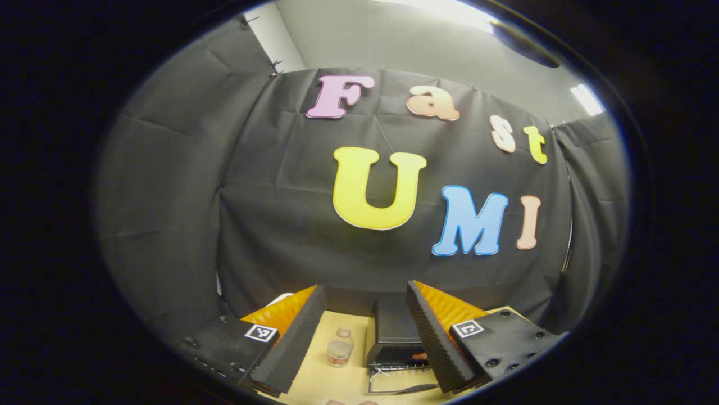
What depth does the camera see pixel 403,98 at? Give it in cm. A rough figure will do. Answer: 69
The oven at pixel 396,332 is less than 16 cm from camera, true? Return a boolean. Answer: false
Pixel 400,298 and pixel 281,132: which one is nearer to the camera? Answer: pixel 400,298
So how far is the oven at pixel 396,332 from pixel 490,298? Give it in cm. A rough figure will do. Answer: 63
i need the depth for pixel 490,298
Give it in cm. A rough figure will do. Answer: 60
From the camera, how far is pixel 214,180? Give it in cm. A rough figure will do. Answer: 56
